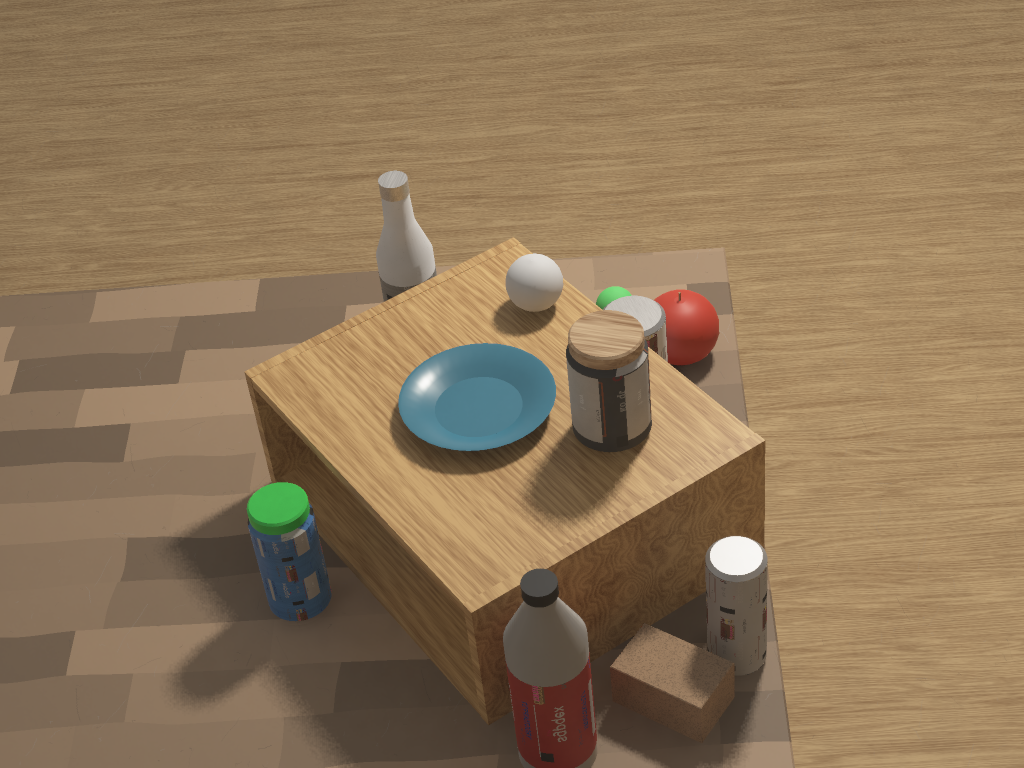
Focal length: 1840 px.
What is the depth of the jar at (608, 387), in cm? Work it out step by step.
Real span ≈ 12.7 cm
Endpoints: (605, 310), (612, 451)
Apparent span = √((612 - 605)² + (451 - 310)²) = 141 px
Distance = focal length · real span / apparent span = 1840 · 12.7 / 141 = 165.7 cm
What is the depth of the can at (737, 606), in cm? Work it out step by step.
Real span ≈ 5.2 cm
Endpoints: (706, 606), (766, 606)
Apparent span = 766 - 706 = 60 px
Distance = focal length · real span / apparent span = 1840 · 5.2 / 60 = 159.5 cm
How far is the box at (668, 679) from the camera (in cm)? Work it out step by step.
Real span ≈ 10.3 cm
Endpoints: (618, 656), (726, 707)
Apparent span = √((726 - 618)² + (707 - 656)²) = 119 px
Distance = focal length · real span / apparent span = 1840 · 10.3 / 119 = 159.3 cm
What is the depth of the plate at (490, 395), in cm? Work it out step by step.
Real span ≈ 14.6 cm
Endpoints: (398, 404), (555, 389)
Apparent span = √((555 - 398)² + (404 - 389)²) = 158 px
Distance = focal length · real span / apparent span = 1840 · 14.6 / 158 = 170.0 cm
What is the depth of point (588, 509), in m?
1.61
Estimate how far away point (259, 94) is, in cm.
373.2
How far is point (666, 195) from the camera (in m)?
3.36
